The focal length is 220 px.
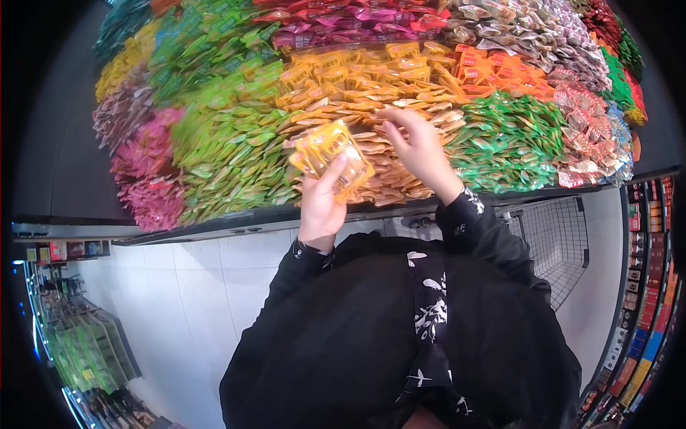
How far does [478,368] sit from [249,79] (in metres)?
0.540

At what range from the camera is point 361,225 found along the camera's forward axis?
1.351 metres

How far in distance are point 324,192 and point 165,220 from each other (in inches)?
19.42

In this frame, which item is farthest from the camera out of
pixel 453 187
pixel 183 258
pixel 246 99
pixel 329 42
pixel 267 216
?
pixel 183 258

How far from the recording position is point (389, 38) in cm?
28.3

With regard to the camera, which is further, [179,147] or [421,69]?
[179,147]

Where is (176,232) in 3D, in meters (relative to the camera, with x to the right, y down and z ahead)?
(-0.733, 0.036, 0.707)

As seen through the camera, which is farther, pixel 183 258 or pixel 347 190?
pixel 183 258

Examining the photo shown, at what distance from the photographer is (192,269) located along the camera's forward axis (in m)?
1.429

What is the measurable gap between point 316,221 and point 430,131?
0.191 meters

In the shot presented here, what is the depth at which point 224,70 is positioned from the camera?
29.1 centimetres

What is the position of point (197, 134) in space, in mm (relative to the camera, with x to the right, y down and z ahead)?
(-312, -181, 339)

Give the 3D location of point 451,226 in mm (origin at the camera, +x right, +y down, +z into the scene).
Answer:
(150, 5, 306)

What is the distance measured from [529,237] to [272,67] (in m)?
1.244

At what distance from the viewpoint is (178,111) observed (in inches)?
13.01

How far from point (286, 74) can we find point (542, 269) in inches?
53.14

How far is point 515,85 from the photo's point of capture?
0.267 meters

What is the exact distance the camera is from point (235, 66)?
0.287 m

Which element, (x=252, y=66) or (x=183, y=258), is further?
(x=183, y=258)

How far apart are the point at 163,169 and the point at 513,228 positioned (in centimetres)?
130.5

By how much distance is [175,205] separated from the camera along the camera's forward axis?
1.381 feet

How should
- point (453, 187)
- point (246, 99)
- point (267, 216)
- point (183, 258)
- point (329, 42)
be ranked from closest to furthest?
point (453, 187), point (329, 42), point (246, 99), point (267, 216), point (183, 258)

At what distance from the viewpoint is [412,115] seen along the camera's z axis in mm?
262
